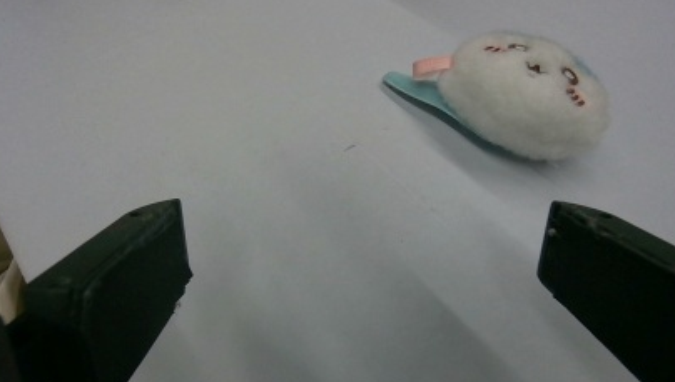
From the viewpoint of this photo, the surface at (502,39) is 6 inches away.
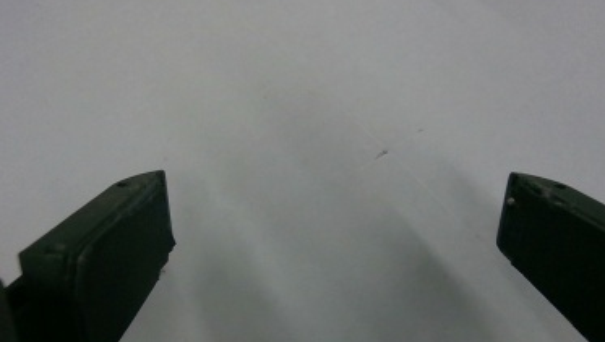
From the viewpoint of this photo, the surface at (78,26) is 6 inches away.
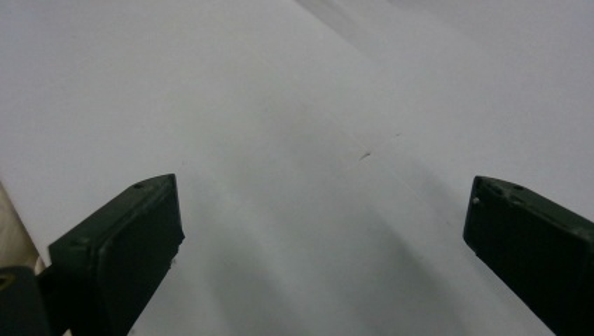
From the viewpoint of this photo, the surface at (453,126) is 5 inches away.
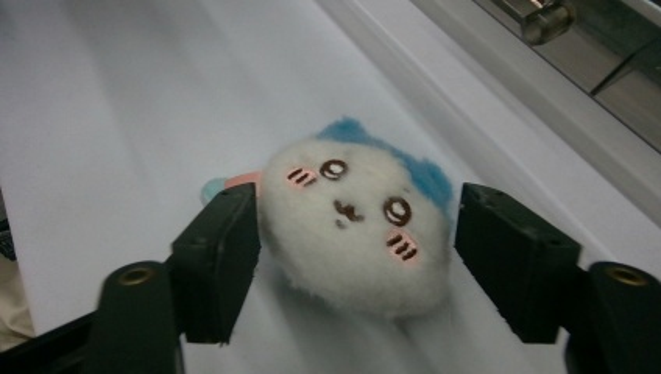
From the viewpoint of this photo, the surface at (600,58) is 4 inches away.
